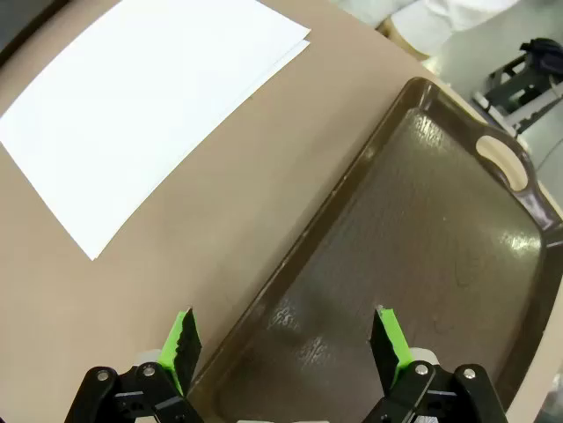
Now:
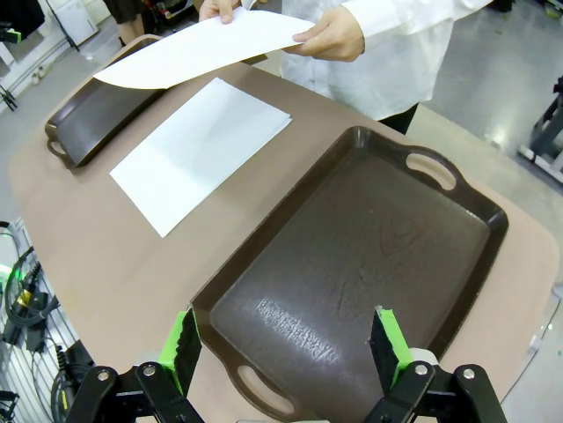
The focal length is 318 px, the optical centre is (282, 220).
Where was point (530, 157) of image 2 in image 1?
[485, 106]
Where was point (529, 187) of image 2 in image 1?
hidden
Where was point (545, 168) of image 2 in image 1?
[498, 120]
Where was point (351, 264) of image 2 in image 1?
[422, 305]
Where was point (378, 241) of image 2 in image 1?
[452, 267]
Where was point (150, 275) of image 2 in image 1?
[84, 335]
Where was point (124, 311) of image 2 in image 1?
[57, 393]
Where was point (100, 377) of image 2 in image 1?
on the gripper
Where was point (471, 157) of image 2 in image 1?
hidden
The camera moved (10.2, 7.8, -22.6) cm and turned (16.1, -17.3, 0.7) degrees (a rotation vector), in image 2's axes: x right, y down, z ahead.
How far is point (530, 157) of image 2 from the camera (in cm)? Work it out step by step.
In image 1: (485, 106)
Lens distortion: too large to triangulate
Depth ≈ 137.8 cm
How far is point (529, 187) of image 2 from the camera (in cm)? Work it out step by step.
In image 1: hidden, so can't triangulate
Depth ≈ 129.6 cm
